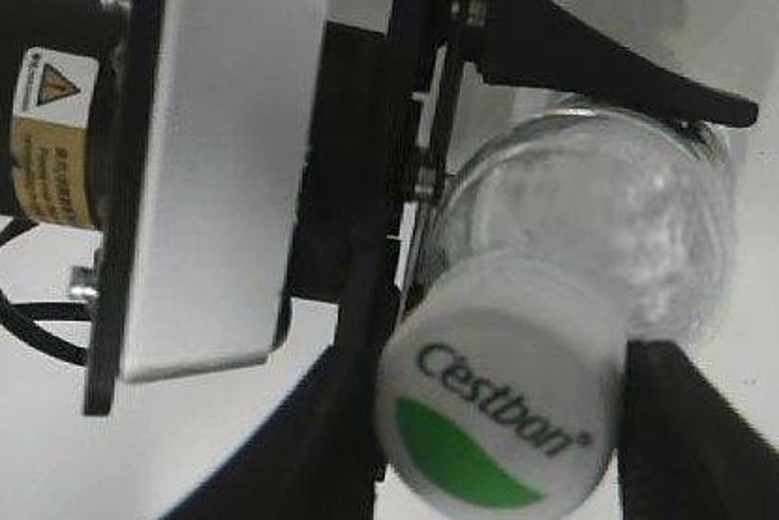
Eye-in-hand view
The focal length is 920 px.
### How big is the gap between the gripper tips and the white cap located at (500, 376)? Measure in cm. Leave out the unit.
1.5

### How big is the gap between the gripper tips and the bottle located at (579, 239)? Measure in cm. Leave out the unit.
5.3

